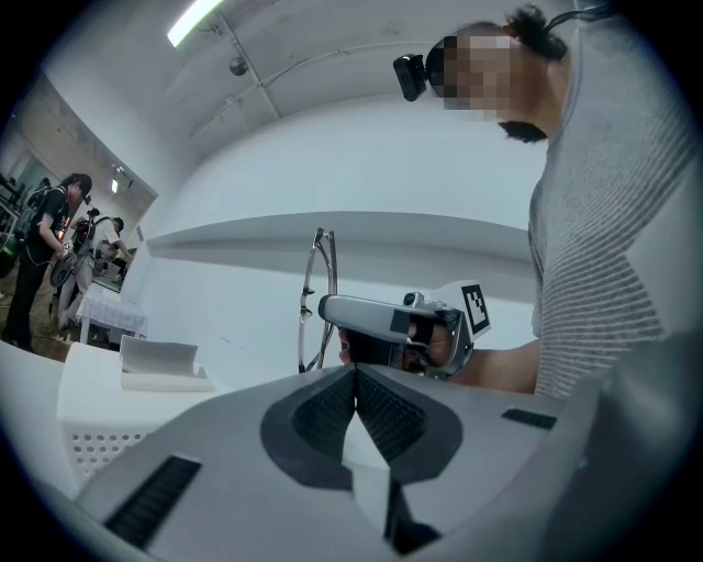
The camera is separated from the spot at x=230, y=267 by 29.0 in.
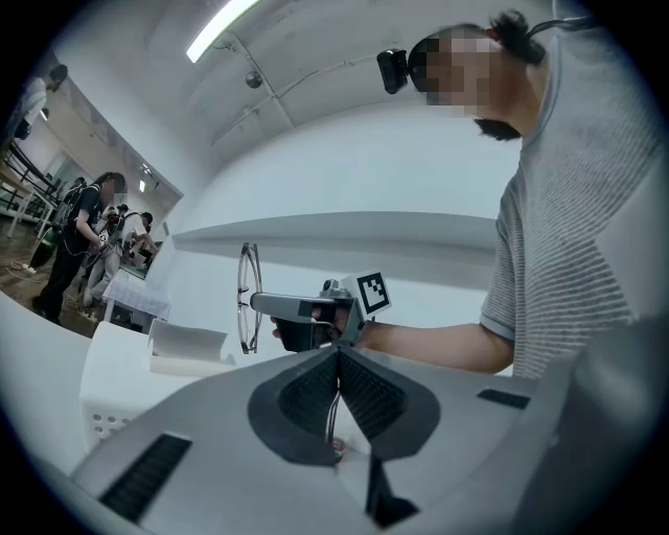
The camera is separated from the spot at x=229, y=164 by 79.0 in.
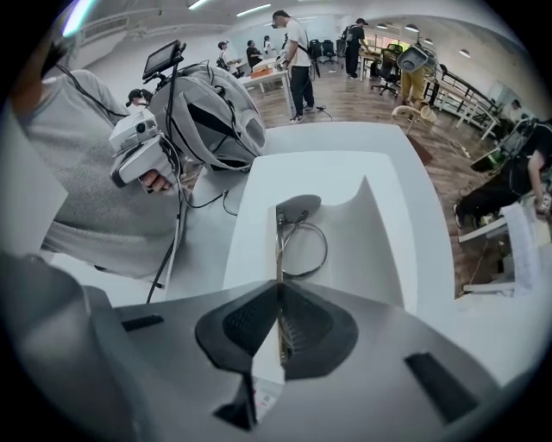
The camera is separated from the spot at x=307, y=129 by 21.4 in.
